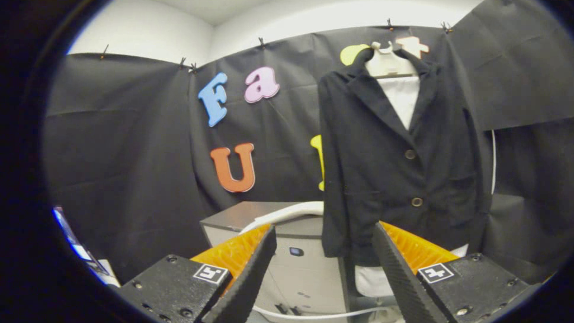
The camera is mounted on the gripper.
[request] If you measured from the camera, would the spot at column 321, row 99 or the spot at column 232, row 60 be closer?
[reply] spot at column 321, row 99
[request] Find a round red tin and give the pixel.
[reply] Not in frame
[request] Find the distance between the spot at column 307, row 168 and the camera. Give it in centimeters. Number only.
[reply] 91.5
